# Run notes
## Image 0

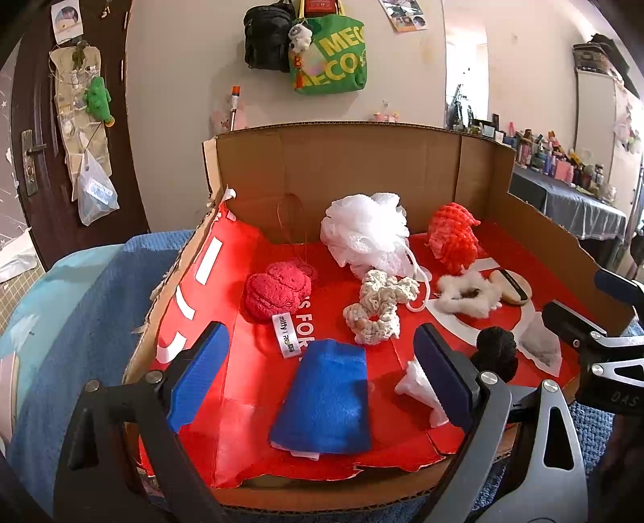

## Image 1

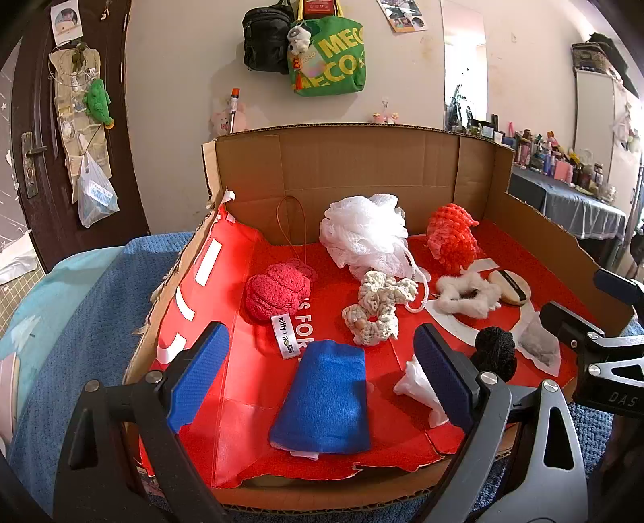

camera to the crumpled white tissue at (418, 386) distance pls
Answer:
11.7 centimeters
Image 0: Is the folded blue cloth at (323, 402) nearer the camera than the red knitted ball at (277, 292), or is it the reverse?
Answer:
The folded blue cloth
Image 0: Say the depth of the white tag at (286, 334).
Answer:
16.4 centimeters
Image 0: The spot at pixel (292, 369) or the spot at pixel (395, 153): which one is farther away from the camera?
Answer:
The spot at pixel (395, 153)
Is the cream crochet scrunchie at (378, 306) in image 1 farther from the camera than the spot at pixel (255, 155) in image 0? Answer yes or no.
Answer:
No
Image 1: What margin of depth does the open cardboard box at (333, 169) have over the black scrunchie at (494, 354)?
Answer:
13.2 centimeters
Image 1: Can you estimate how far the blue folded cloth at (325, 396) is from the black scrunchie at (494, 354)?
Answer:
10.9 centimeters
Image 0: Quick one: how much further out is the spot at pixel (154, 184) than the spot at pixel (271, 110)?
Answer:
15.8 centimeters
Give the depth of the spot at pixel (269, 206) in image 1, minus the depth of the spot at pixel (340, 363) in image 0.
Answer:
12.4 centimeters
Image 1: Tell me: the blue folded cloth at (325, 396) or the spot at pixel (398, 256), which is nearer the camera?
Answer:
The blue folded cloth at (325, 396)
